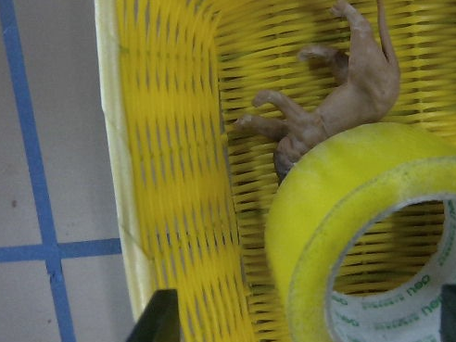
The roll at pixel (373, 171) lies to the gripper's right.
